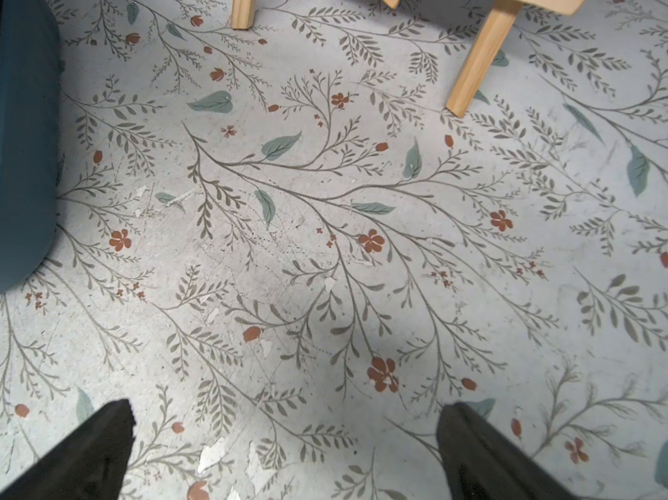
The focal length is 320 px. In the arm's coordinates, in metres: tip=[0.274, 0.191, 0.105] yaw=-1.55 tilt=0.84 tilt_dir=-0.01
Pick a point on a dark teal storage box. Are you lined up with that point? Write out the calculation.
Dark teal storage box: pixel (2, 243)
Where the gripper would land if lowered straight down: (285, 396)
Error right in the picture ≈ -0.140 m
Error up in the picture ≈ 0.065 m
Picture right, in the arm's axes = (cos(yaw), sin(yaw)) = (cos(-1.55), sin(-1.55)) = (0.021, -1.000)
Picture up, in the arm's axes = (-sin(yaw), cos(yaw)) = (1.000, 0.021)
Move = error right × picture right + error up × picture up = -0.140 × (0.021, -1.000) + 0.065 × (1.000, 0.021) = (0.062, 0.141) m
New position = tip + move = (0.274, 0.191) + (0.062, 0.141) = (0.336, 0.332) m
Distance to move = √(0.062² + 0.141²) = 0.154 m
Lined up (within 0.02 m)? 0.154 ≥ 0.02, so no
